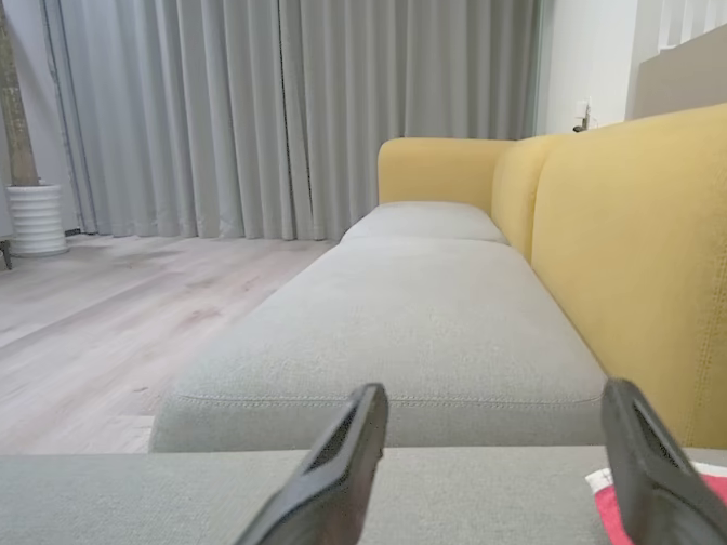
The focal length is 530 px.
point x=441, y=370 z-depth: 0.62 m
point x=23, y=122-point x=264, y=461 closer to camera: Point x=264, y=461
more distant: point x=465, y=201 or point x=300, y=158: Point x=300, y=158
camera range to point x=369, y=235: 1.74 m
point x=47, y=204 z distance from camera: 3.27 m
